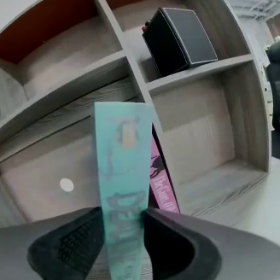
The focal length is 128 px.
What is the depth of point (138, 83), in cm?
18.9
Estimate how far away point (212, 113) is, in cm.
31.7
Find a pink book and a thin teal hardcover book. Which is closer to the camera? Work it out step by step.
Pink book: at (164, 186), depth ≈ 19.5 cm
Thin teal hardcover book: at (123, 169), depth ≈ 8.7 cm
Compare the depths: 8.7 < 19.5
Closer: thin teal hardcover book
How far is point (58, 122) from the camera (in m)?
0.327
